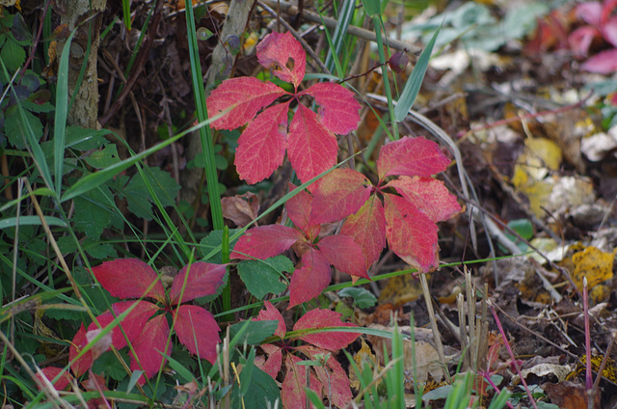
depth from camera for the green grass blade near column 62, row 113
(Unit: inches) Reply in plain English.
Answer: In this image, the depth of the green grass blade near column 62, row 113 is roughly 23.0 inches.
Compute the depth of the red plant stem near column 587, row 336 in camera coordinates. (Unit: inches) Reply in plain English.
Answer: The red plant stem near column 587, row 336 sits 24.2 inches from the camera.
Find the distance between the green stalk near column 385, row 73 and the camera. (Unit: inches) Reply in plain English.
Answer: In this image, the depth of the green stalk near column 385, row 73 is roughly 27.4 inches.
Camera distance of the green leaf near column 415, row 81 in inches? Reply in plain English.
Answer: The green leaf near column 415, row 81 lies at roughly 26.7 inches from the camera.
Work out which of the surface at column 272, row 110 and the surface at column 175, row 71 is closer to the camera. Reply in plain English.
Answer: Of the surface at column 272, row 110 and the surface at column 175, row 71, the lower depth value goes to the surface at column 272, row 110.
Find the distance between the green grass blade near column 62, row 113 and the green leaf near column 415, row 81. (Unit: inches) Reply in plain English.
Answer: The actual distance between the green grass blade near column 62, row 113 and the green leaf near column 415, row 81 is close to 13.1 inches.
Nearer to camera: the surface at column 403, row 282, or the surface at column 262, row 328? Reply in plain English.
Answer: For the surface at column 403, row 282 versus the surface at column 262, row 328, closer to the camera is the surface at column 262, row 328.
